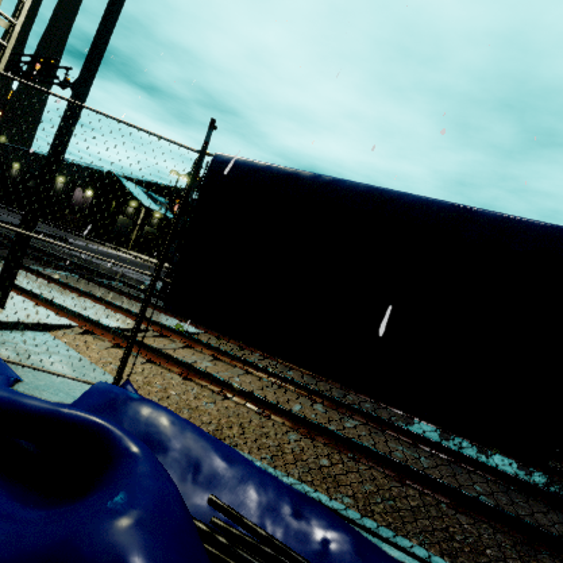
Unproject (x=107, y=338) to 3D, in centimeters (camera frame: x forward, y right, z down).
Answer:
(739, -296, 93)

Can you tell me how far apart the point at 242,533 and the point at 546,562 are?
3406 millimetres

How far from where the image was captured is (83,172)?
52.2 metres

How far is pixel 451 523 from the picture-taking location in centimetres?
484

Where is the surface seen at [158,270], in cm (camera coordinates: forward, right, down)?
(508, -146, -15)

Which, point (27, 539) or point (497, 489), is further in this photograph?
point (497, 489)

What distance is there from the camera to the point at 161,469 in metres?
2.85

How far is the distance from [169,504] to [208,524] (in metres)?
1.04

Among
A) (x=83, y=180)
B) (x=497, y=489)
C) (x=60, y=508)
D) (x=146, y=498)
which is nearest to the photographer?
(x=146, y=498)

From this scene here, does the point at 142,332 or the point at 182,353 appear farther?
the point at 142,332

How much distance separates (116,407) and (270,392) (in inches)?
157

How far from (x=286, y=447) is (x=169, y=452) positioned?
2020 millimetres

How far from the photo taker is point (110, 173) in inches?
1976

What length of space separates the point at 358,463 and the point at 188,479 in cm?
260

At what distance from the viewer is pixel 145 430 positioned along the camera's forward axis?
12.9 feet

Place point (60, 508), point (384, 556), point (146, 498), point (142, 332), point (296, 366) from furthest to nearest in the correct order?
point (296, 366) → point (142, 332) → point (384, 556) → point (60, 508) → point (146, 498)

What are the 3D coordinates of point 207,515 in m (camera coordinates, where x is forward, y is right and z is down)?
(3.43, -0.57, 1.76)

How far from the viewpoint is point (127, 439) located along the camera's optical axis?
3029 millimetres

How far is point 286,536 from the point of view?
136 inches

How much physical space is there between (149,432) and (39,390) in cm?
175

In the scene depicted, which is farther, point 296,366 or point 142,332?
point 296,366

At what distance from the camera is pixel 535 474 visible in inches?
336

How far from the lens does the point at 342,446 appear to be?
578 cm
